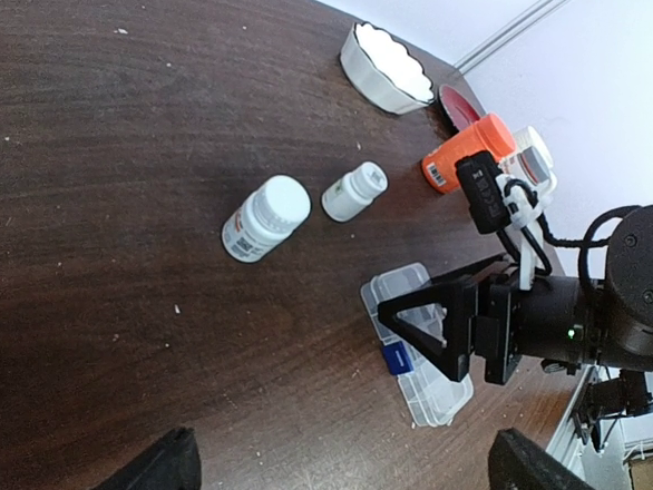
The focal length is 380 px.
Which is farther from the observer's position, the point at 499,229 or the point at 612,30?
the point at 612,30

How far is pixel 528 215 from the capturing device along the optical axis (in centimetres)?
20.0

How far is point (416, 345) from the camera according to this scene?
247 mm

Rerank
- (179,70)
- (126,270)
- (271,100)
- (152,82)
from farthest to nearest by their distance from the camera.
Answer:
(271,100), (179,70), (152,82), (126,270)

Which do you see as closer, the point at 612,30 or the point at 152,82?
the point at 152,82

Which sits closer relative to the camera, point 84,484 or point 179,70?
point 84,484

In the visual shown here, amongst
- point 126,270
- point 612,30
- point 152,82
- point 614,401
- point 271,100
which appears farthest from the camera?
point 612,30

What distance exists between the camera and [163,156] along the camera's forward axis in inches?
9.12

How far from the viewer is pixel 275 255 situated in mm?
256

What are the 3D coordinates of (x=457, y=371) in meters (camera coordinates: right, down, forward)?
(0.081, 0.078, 0.213)

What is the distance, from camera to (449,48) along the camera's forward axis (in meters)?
0.739

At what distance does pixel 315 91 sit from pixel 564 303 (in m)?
0.306

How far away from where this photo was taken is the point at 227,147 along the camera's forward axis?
0.269 meters

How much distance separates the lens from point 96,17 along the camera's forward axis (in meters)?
0.238

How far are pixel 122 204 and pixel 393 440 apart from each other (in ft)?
0.801

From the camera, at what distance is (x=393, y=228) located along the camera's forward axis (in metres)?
0.351

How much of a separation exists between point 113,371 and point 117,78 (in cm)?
20.4

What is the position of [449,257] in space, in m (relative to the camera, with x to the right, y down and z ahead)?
(0.134, 0.013, 0.394)

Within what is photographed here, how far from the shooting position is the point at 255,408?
0.200 m

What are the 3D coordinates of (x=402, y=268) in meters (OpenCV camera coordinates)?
(0.062, 0.019, 0.301)

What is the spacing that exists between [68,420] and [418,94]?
0.481 m

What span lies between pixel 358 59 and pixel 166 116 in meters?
0.245

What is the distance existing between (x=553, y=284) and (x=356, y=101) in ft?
0.987
